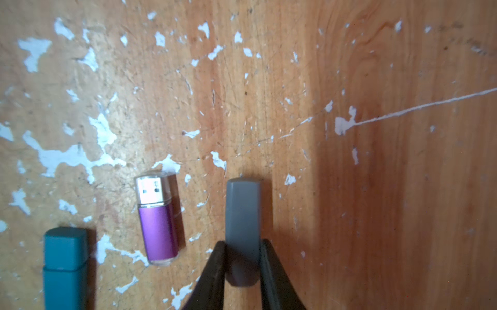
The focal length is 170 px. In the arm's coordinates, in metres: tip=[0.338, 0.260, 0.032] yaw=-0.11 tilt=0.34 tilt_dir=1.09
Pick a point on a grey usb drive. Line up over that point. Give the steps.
Grey usb drive: pixel (243, 214)
Going straight down, the gripper lands at: (245, 251)
Error right in the picture ≈ -0.001 m
Error up in the picture ≈ 0.020 m
Picture right, in the arm's axes = (cos(yaw), sin(yaw)) = (cos(-0.11), sin(-0.11)) = (0.994, -0.110)
Picture up, in the arm's axes = (-sin(yaw), cos(yaw)) = (0.110, 0.994)
Move = error right × picture right + error up × picture up = -0.001 × (0.994, -0.110) + 0.020 × (0.110, 0.994) = (0.001, 0.020) m
New position = tip + move = (0.338, 0.260) + (0.001, 0.020) = (0.339, 0.280) m
Length of the move = √(0.001² + 0.020²) = 0.02002 m
Lined up to begin with (within 0.02 m)? 0.02002 ≥ 0.02, so no
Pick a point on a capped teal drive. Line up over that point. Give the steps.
Capped teal drive: pixel (66, 265)
Going straight down, the gripper lands at: (245, 251)
Error right in the picture ≈ -0.099 m
Error up in the picture ≈ -0.009 m
Picture right, in the arm's axes = (cos(yaw), sin(yaw)) = (cos(-0.11), sin(-0.11)) = (0.994, -0.110)
Picture up, in the arm's axes = (-sin(yaw), cos(yaw)) = (0.110, 0.994)
Move = error right × picture right + error up × picture up = -0.099 × (0.994, -0.110) + (-0.009) × (0.110, 0.994) = (-0.099, 0.002) m
New position = tip + move = (0.338, 0.260) + (-0.099, 0.002) = (0.239, 0.262) m
Length of the move = √((-0.099)² + 0.002²) = 0.099 m
Lined up to begin with (within 0.02 m)? 0.099 ≥ 0.02, so no
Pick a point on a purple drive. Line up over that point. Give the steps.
Purple drive: pixel (158, 231)
Going straight down, the gripper lands at: (245, 251)
Error right in the picture ≈ -0.049 m
Error up in the picture ≈ 0.008 m
Picture right, in the arm's axes = (cos(yaw), sin(yaw)) = (cos(-0.11), sin(-0.11)) = (0.994, -0.110)
Picture up, in the arm's axes = (-sin(yaw), cos(yaw)) = (0.110, 0.994)
Move = error right × picture right + error up × picture up = -0.049 × (0.994, -0.110) + 0.008 × (0.110, 0.994) = (-0.048, 0.013) m
New position = tip + move = (0.338, 0.260) + (-0.048, 0.013) = (0.290, 0.273) m
Length of the move = √((-0.048)² + 0.013²) = 0.050 m
Lined up to begin with (within 0.02 m)? 0.050 ≥ 0.02, so no
